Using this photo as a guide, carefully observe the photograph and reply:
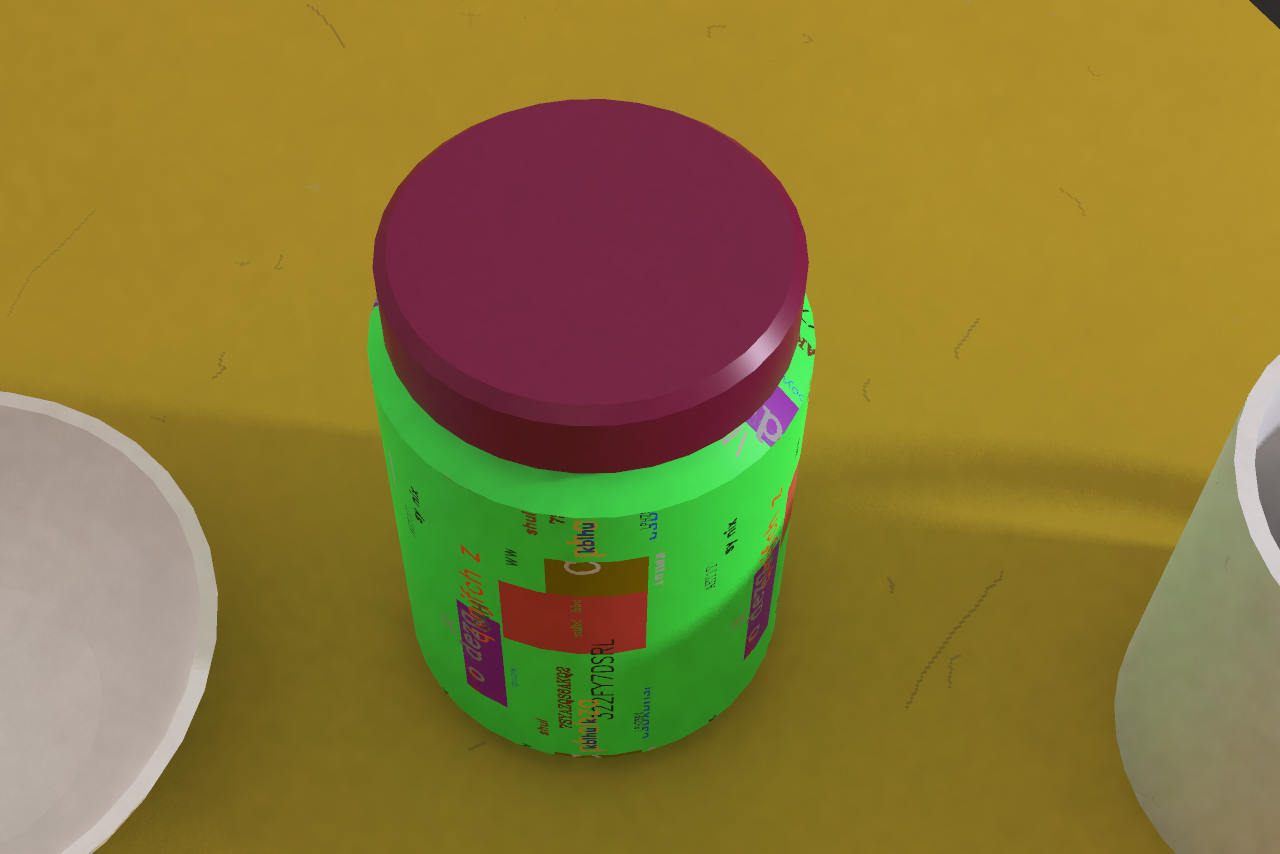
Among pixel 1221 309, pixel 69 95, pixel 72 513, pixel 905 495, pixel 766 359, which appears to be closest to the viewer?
pixel 766 359

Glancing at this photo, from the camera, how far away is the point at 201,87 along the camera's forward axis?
41.6 centimetres

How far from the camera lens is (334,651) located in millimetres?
328

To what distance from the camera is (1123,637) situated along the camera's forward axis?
1.091 ft

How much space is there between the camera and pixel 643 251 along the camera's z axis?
0.25 metres

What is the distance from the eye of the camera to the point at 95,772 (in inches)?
12.06

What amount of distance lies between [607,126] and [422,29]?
177 millimetres

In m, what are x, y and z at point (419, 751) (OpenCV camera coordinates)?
(-0.039, 0.058, 0.317)

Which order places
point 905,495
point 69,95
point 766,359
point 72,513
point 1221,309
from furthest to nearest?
point 69,95 > point 1221,309 > point 905,495 > point 72,513 > point 766,359

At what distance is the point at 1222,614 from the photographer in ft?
0.88

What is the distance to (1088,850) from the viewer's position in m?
0.31

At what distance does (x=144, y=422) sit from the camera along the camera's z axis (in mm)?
358

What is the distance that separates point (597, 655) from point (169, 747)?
0.07 metres

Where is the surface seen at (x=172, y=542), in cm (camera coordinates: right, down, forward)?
(-8.2, 2.0, 31.1)

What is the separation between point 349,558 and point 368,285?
6.9 centimetres

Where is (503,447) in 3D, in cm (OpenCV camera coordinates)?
(-1.9, 0.3, 24.4)

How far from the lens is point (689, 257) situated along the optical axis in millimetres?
251

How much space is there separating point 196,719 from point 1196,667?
17.2 centimetres

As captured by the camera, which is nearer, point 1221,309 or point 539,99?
point 1221,309

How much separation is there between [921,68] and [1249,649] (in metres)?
0.20

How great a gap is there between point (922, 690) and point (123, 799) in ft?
0.46

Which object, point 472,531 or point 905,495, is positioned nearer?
point 472,531

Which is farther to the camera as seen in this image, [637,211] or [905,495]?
[905,495]
